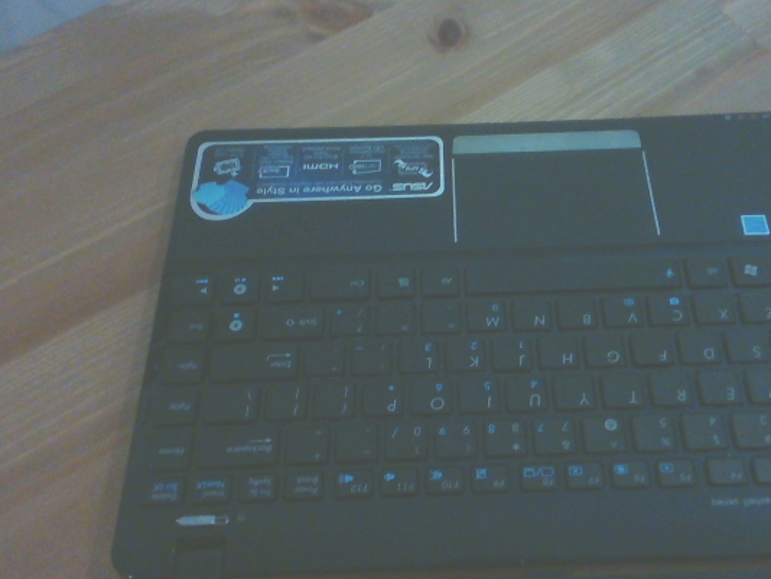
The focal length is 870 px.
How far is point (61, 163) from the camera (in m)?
0.401
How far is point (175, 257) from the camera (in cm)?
35.5
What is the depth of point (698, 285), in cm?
34.6
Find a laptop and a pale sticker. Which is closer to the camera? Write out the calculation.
Laptop: pixel (520, 371), depth ≈ 32.8 cm
Pale sticker: pixel (318, 179), depth ≈ 37.3 cm
Depths: 32.8 < 37.3
Closer to the camera: laptop
